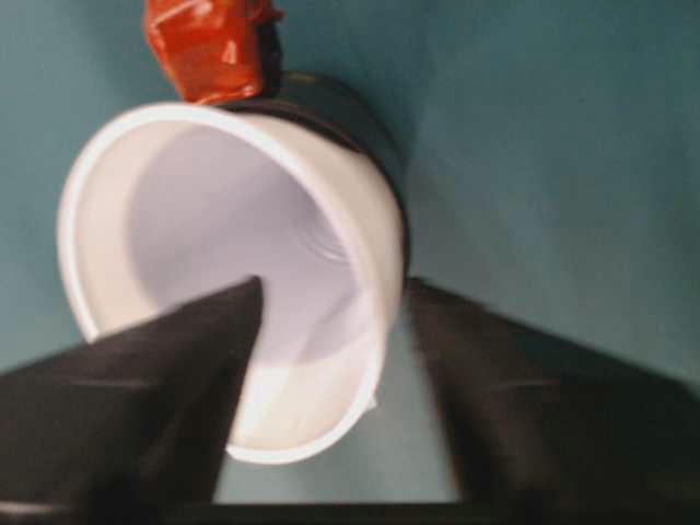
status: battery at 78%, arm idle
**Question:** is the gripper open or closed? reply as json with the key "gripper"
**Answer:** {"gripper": "open"}

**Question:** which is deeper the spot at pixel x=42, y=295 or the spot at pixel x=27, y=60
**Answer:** Of the spot at pixel x=42, y=295 and the spot at pixel x=27, y=60, the one sitting further away is the spot at pixel x=42, y=295.

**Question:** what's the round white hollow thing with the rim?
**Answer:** a white cup

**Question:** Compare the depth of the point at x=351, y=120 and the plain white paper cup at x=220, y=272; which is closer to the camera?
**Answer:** Out of the point at x=351, y=120 and the plain white paper cup at x=220, y=272, closest to the camera is the plain white paper cup.

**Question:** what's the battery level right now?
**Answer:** the battery is at 78%.

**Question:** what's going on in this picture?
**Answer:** a wrist camera looks down at a white cup sitting at an angle in a dark holder, with a shiny red piece beside it, on a teal surface, and two dark gripper fingers reaching in from the bottom.

